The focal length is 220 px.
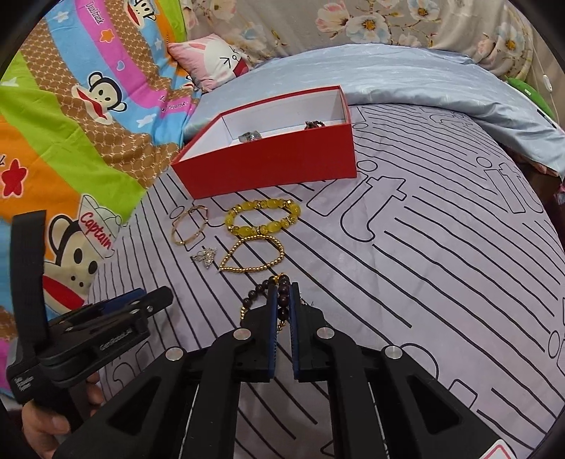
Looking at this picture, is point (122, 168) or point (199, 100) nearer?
point (122, 168)

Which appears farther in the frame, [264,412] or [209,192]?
[209,192]

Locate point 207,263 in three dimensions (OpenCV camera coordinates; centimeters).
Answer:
(-7.8, 2.7, 21.3)

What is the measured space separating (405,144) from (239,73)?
39.10 inches

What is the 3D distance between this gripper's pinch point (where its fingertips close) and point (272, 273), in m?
0.061

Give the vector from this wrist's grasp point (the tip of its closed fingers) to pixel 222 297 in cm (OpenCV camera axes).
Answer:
(-5.6, 1.8, 5.8)

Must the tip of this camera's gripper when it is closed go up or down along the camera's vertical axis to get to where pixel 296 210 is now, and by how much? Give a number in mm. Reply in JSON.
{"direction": "up", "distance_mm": 64}

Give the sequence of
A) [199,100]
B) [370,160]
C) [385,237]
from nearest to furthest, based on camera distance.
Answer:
1. [385,237]
2. [370,160]
3. [199,100]

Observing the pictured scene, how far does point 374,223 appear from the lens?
0.188 m

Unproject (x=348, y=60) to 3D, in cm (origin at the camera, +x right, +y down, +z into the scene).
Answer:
(24.6, -67.7, 60.4)

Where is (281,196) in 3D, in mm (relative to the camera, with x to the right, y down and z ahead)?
(-2, -47, 245)

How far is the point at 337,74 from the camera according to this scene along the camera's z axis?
0.455 meters

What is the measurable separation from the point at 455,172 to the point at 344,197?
14.7 cm

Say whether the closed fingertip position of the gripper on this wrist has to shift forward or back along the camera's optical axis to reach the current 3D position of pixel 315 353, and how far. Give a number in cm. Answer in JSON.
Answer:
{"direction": "back", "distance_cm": 6.1}

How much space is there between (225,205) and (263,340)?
21.7cm

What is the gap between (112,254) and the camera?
0.285 meters

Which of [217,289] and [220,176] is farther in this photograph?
[220,176]

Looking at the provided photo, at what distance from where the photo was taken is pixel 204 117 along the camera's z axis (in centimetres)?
47.2

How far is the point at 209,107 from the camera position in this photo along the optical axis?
0.538 m

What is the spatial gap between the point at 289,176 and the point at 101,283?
326 mm

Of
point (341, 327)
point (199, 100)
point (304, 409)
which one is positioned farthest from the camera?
point (199, 100)

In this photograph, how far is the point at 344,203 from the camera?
21.3 centimetres

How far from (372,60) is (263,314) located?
0.879m

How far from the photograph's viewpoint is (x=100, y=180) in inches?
12.32

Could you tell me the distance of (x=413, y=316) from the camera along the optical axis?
13.0cm

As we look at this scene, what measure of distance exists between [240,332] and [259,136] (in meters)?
0.347

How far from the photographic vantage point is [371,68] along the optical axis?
1.503ft
